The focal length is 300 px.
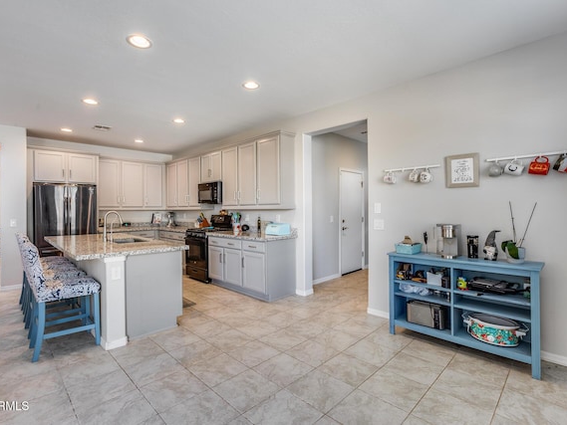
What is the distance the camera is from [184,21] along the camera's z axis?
7.10ft

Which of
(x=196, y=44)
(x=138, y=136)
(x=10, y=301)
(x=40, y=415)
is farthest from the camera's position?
(x=138, y=136)

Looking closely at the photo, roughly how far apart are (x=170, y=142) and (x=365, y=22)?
4.82 m

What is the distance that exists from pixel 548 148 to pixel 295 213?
286 cm

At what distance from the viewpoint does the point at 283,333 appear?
3045mm

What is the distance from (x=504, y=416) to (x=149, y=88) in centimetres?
414

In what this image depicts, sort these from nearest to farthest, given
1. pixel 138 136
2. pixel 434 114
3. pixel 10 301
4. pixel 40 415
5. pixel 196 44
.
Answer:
1. pixel 40 415
2. pixel 196 44
3. pixel 434 114
4. pixel 10 301
5. pixel 138 136

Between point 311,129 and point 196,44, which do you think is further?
point 311,129

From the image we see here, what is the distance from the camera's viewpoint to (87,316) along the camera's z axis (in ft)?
9.89

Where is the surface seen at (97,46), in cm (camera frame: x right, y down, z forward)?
(-154, -137, 246)

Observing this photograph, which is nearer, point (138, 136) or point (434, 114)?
point (434, 114)

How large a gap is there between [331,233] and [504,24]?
140 inches

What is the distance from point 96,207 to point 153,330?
3.42 m

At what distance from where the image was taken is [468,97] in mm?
2883

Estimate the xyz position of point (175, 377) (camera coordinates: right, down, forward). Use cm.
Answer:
(-81, 124, 225)

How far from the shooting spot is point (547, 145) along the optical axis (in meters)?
2.50

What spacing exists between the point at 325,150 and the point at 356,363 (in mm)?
3509

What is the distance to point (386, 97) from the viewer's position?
3.46 meters

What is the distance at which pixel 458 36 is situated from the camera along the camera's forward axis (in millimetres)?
2434

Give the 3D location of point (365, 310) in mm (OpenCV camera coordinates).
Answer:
(1007, 1206, 3743)

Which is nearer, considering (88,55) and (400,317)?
(88,55)

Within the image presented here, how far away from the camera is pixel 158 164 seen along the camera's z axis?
687 cm

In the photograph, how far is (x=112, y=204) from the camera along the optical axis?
6170 millimetres
